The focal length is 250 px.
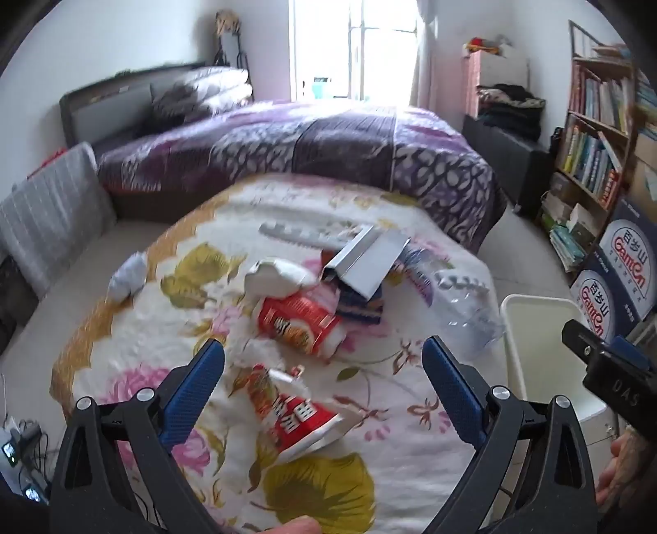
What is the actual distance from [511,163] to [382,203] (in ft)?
3.851

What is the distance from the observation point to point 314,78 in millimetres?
2151

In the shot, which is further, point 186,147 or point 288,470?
point 186,147

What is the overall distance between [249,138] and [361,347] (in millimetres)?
687

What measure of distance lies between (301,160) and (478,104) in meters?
1.762

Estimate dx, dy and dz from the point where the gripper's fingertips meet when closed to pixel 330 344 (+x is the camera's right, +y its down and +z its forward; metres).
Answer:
(0.007, 0.038, 0.116)

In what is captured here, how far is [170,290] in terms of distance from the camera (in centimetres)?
33.4

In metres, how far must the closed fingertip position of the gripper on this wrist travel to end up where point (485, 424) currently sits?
0.091

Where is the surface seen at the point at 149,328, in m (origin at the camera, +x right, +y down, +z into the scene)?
(-0.240, 0.078, 0.282)

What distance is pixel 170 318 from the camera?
29.6 centimetres

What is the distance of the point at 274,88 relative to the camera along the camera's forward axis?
7.102 ft

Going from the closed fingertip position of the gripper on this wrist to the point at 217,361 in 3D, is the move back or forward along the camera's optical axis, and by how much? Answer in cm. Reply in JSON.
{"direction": "back", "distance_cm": 2.9}

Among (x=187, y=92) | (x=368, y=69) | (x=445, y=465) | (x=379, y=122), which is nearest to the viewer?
(x=445, y=465)

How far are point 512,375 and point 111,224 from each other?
1.642m

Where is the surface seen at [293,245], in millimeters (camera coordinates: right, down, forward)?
(-48, -43, 407)

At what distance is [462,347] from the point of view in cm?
26.4

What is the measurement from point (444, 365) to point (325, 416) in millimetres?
123

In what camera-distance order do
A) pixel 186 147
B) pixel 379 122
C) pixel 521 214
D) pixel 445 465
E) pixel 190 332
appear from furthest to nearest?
pixel 521 214 → pixel 379 122 → pixel 186 147 → pixel 190 332 → pixel 445 465

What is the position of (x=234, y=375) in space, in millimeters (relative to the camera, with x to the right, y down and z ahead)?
(-96, 111, 245)

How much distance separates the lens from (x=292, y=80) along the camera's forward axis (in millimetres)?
2099

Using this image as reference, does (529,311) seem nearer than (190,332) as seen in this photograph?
No

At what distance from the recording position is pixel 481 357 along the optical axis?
0.824 ft

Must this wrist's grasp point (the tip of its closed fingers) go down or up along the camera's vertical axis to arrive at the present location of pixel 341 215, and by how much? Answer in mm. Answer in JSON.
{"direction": "up", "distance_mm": 139}

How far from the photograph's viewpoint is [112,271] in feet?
2.504

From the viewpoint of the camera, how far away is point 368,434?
0.200 meters

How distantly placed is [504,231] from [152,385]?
129.1 cm

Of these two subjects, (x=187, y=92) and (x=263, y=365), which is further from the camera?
(x=187, y=92)
